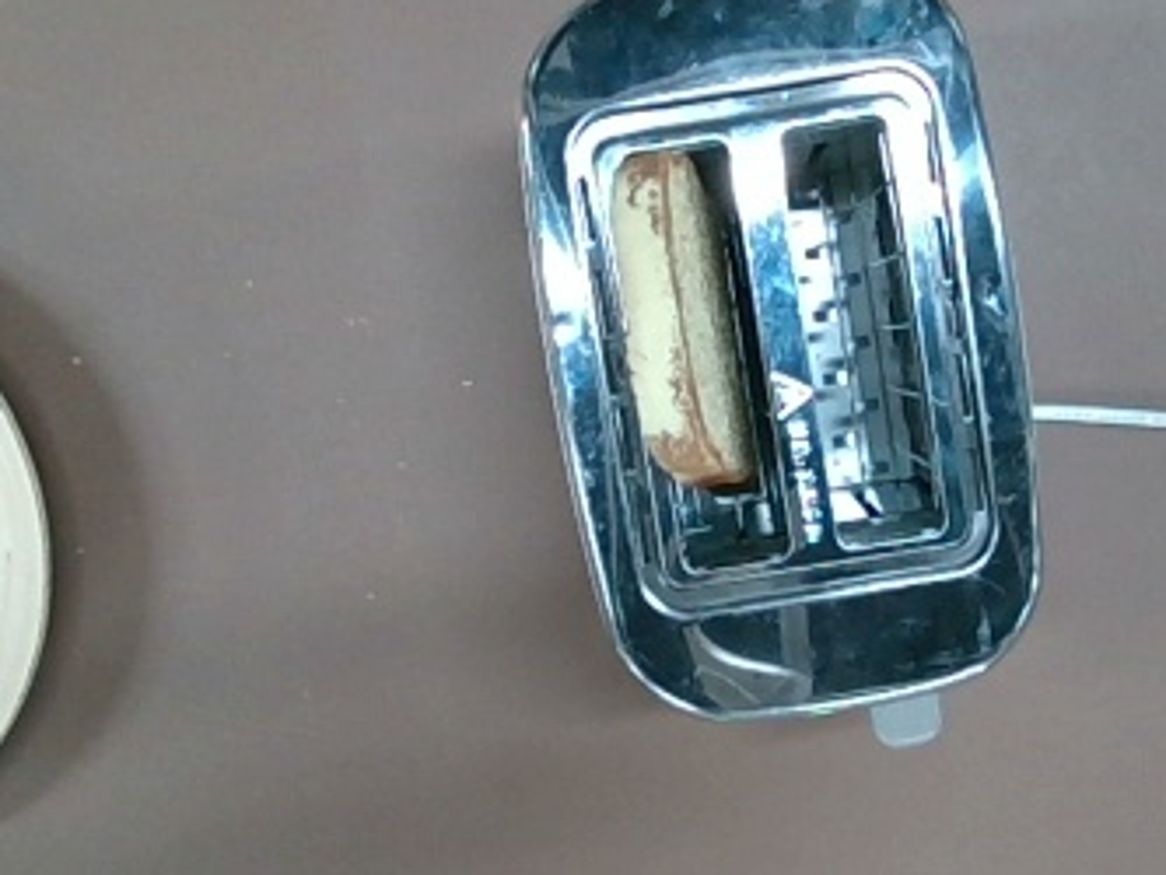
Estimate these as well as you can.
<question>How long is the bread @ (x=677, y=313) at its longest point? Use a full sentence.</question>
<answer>Along its longest axis, the bread @ (x=677, y=313) measures 11.0 cm.</answer>
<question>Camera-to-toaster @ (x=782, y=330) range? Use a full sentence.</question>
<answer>The depth of the toaster @ (x=782, y=330) is 44.6 cm.</answer>
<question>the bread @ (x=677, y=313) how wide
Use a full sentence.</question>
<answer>To grasp the bread @ (x=677, y=313), the gripper must open about 3.5 cm.</answer>
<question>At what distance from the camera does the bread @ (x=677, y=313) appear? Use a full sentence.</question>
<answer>From where the picture was taken, the bread @ (x=677, y=313) is about 44.4 cm away.</answer>
